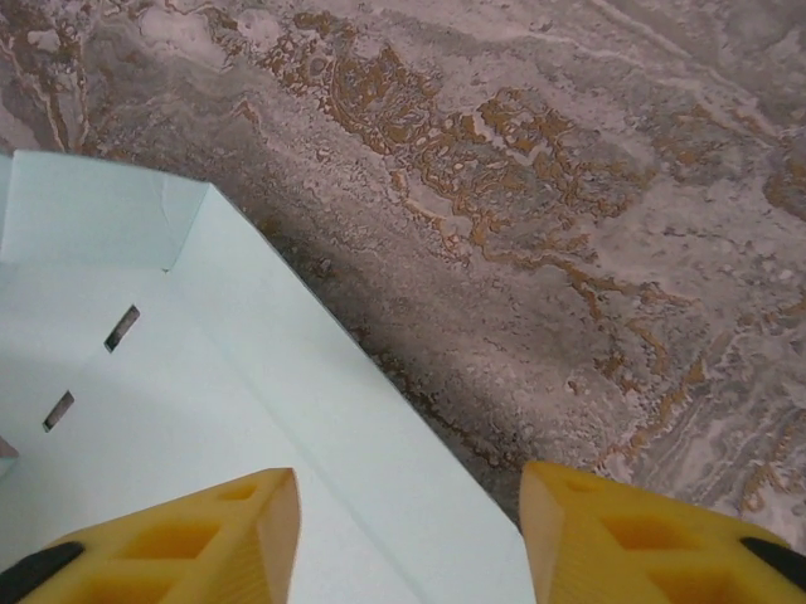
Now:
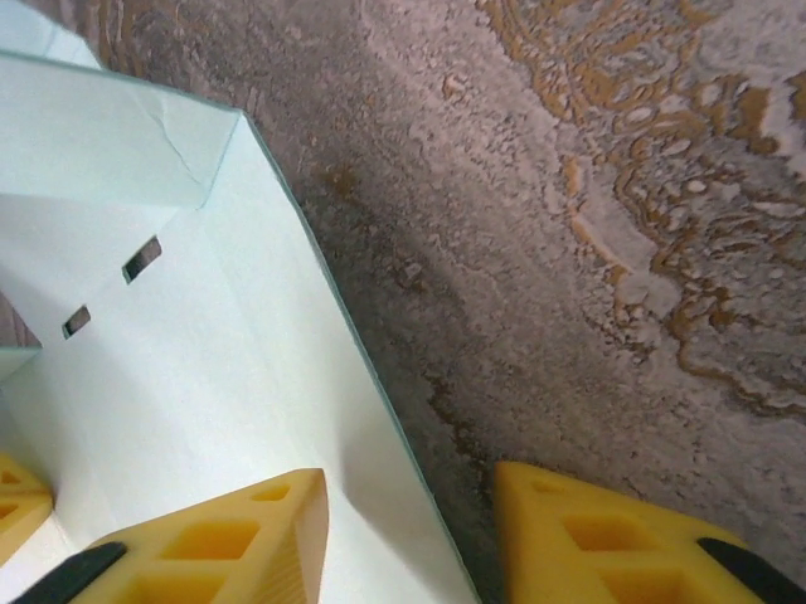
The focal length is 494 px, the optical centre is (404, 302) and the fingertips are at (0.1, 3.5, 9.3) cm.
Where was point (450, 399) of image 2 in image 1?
[370, 337]
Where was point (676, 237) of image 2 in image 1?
[459, 193]
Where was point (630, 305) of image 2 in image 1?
[450, 236]
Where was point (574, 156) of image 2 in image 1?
[397, 170]
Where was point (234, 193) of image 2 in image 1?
[205, 245]
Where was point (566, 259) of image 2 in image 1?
[410, 225]
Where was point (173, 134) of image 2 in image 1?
[166, 204]
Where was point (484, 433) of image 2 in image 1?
[397, 350]
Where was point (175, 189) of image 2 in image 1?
[156, 251]
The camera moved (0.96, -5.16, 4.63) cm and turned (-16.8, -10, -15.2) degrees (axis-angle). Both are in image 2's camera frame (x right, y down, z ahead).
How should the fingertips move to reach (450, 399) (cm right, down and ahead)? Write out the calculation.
Same point in image 1: (370, 337)
Lens distortion: small
Without the rotation = (370, 337) rotated by (16.8, 10, 15.2) degrees = (468, 193)
Parallax in y = 193 - 399 = -206 px
Pixels from centre = 193 - 302 = -109 px
Depth = (focal length · move down - pixels from centre · move ahead) / parallax = (494 · (-5.16) - (-109) · 4.63) / (-206) = (-2549.04 - (-504.67)) / (-206) = -2044.37 / (-206) = 9.9 cm
Right of the camera = (x - centre x) · depth / focal length = (450 - 404) · 9.9 / 494 = 0.9 cm
Down from the camera = (y - centre y) · depth / focal length = (399 - 302) · 9.9 / 494 = 1.9 cm
Offset = (right, down, depth) - fingertips = (0.9, 1.9, 9.9) - (0.1, 3.5, 9.3) = (0.8, -1.6, 0.6) cm
Between the fingers? maybe
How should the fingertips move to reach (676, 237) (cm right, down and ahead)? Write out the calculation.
Same point in image 1: (459, 193)
Lens distortion: small
Without the rotation = (459, 193) rotated by (16.8, 10, 15.2) degrees = (613, 53)
Parallax in y = 53 - 237 = -184 px
Pixels from centre = 53 - 302 = -249 px
Depth = (focal length · move down - pixels from centre · move ahead) / parallax = (494 · (-5.16) - (-249) · 4.63) / (-184) = (-2549.04 - (-1152.87)) / (-184) = -1396.17 / (-184) = 7.6 cm
Right of the camera = (x - centre x) · depth / focal length = (676 - 404) · 7.6 / 494 = 4.2 cm
Down from the camera = (y - centre y) · depth / focal length = (237 - 302) · 7.6 / 494 = -1.0 cm
Offset = (right, down, depth) - fingertips = (4.2, -1.0, 7.6) - (0.1, 3.5, 9.3) = (4.1, -4.5, -1.7) cm
Between the fingers? no
